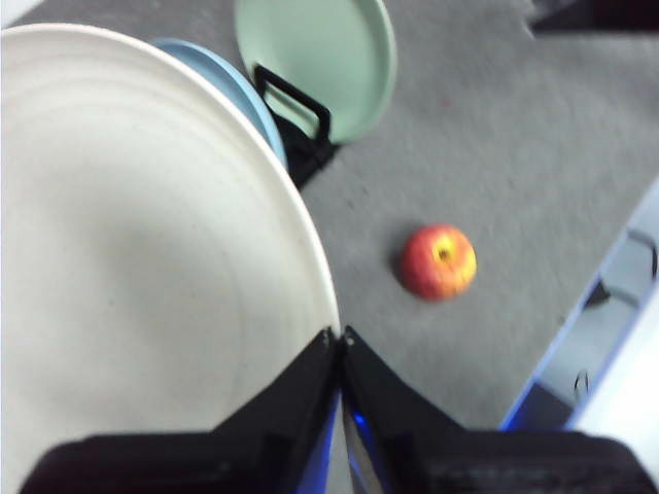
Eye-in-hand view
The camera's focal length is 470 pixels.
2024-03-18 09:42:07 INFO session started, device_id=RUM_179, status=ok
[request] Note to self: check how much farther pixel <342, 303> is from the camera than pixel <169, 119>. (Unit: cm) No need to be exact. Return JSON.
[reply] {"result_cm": 34}
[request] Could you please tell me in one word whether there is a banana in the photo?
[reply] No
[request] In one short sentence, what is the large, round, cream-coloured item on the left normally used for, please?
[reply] It is normally used for serving or holding food.
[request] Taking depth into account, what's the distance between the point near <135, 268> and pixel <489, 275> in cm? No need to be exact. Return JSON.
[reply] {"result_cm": 40}
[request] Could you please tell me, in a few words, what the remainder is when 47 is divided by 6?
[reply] The remainder is 5
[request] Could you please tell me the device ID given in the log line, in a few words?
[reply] RUM_179
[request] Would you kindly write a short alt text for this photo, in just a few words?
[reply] Gripper holding a cream plate above a grey surface
